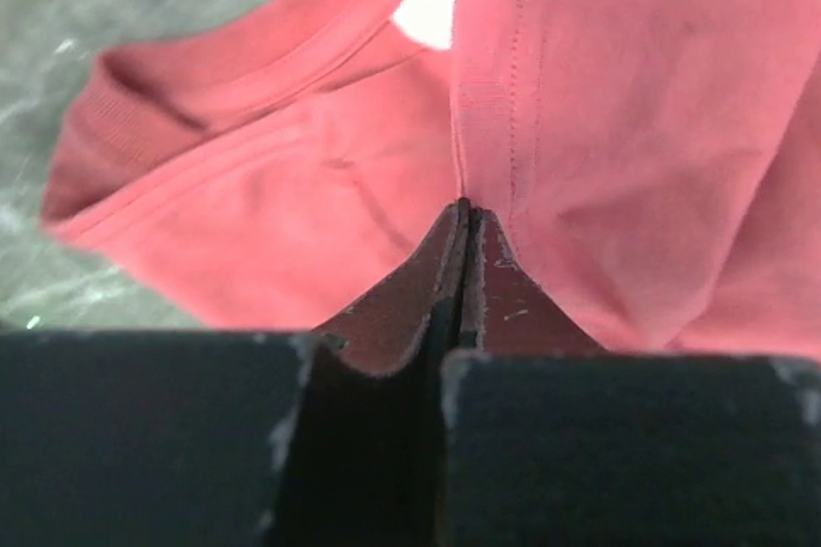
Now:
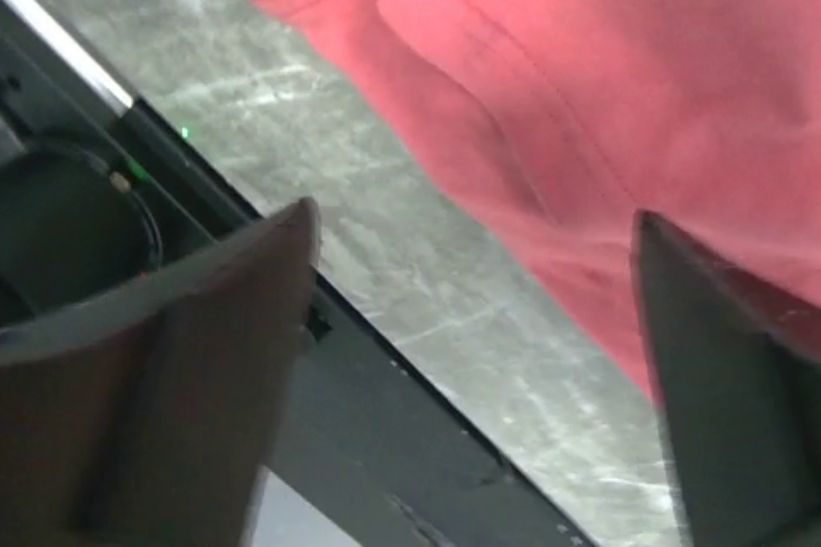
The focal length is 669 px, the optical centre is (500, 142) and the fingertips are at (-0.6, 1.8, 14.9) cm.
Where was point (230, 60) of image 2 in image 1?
[57, 268]
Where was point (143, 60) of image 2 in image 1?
out of view
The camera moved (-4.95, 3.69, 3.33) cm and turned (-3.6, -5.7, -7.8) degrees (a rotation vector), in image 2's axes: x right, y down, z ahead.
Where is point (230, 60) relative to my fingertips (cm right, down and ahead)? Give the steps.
In image 1: (57, 268)
Lens distortion: small
With the camera's turn undone = (57, 268) rotated by (3.6, 5.7, 7.8) degrees = (140, 166)
Parallax in y = 166 - 60 = 106 px
Pixels from centre = 166 - 142 = 24 px
Depth = (focal length × move down - pixels from centre × move ahead) / parallax = (669 × 3.69 - 24 × 3.33) / 106 = (2468.61 - 79.92) / 106 = 2388.69 / 106 = 22.5 cm
Right of the camera = (x - centre x) × depth / focal length = (230 - 500) × 22.5 / 669 = -9.1 cm
Down from the camera = (y - centre y) × depth / focal length = (60 - 142) × 22.5 / 669 = -2.8 cm
From the fingertips = (right, down, depth) - fingertips = (-9.1, -2.8, 22.5) - (-0.6, 1.8, 14.9) = (-8.5, -4.6, 7.6) cm
Between the fingers? no
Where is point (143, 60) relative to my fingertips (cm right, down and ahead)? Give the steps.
In image 1: out of view, so can't triangulate
Estimated depth ≈ 23.3 cm
Right of the camera = (x - centre x) × depth / focal length = (143 - 500) × 23.3 / 669 = -12.4 cm
Down from the camera = (y - centre y) × depth / focal length = (60 - 142) × 23.3 / 669 = -2.9 cm
From the fingertips = (right, down, depth) - fingertips = (-12.4, -2.9, 23.3) - (-0.6, 1.8, 14.9) = (-11.8, -4.7, 8.4) cm
Between the fingers? no
